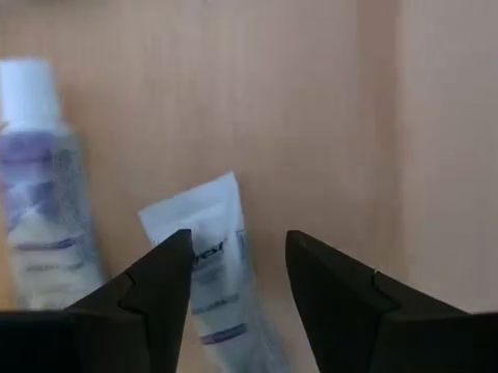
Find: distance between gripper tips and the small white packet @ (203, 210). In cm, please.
1.8 centimetres.
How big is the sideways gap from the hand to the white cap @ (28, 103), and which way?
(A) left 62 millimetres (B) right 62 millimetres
(A) left 62 millimetres
